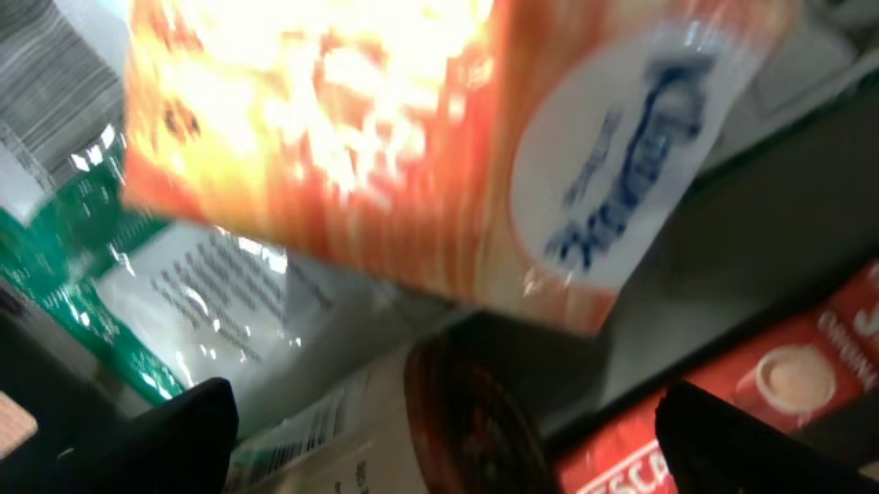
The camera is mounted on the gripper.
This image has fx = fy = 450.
- How far is the packet seen at 453,143 from where the picture was taken? (in cm) A rough figure will do. Spell it out.
- six centimetres
- How should I move — left/right, up/down — so the gripper aims at the packet seen at 453,143? (in cm) A rough figure will do. Spell it out.
- right by zero centimetres and up by six centimetres
